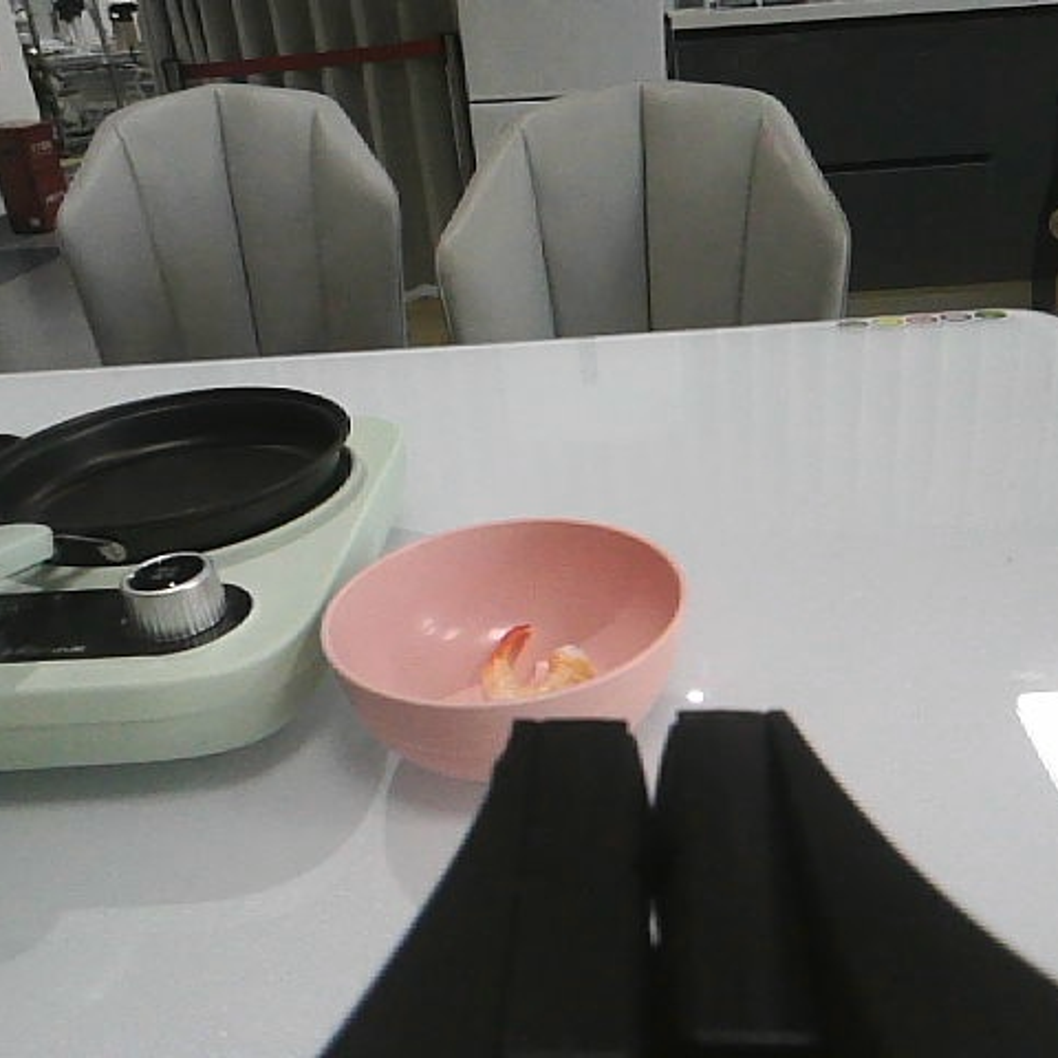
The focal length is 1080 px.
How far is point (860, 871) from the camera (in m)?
0.085
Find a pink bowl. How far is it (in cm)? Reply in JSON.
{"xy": [408, 633], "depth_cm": 43.1}
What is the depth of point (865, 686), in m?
0.435
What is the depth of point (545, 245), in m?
1.310
